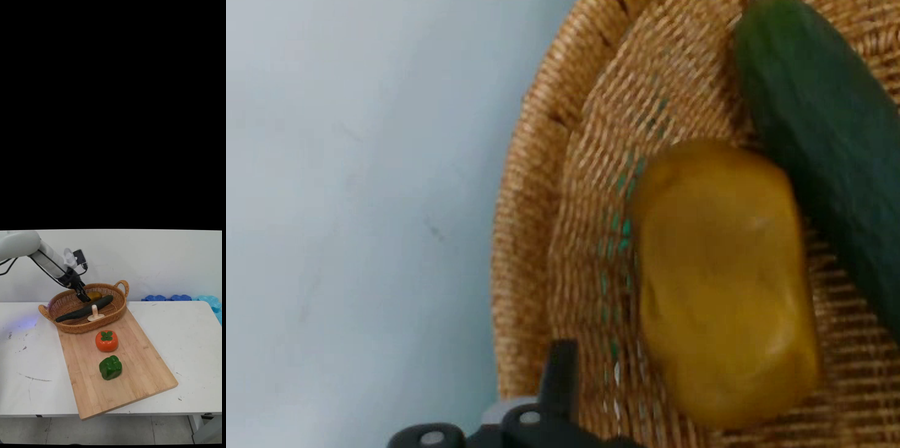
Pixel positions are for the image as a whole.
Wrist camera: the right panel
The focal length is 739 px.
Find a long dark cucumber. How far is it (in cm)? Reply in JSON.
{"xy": [874, 178], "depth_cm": 20.9}
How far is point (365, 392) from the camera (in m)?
0.301
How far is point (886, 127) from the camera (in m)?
0.212
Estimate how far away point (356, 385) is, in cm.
30.3
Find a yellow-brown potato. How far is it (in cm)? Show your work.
Pixel: (726, 283)
Opposite edges: (700, 138), (743, 427)
Apparent span = sqrt((743 - 700)**2 + (427 - 138)**2) = 292 px
True span ~ 9.0 cm
Depth = focal length * true span / apparent span = 739 * 9.0 / 292 = 22.8 cm
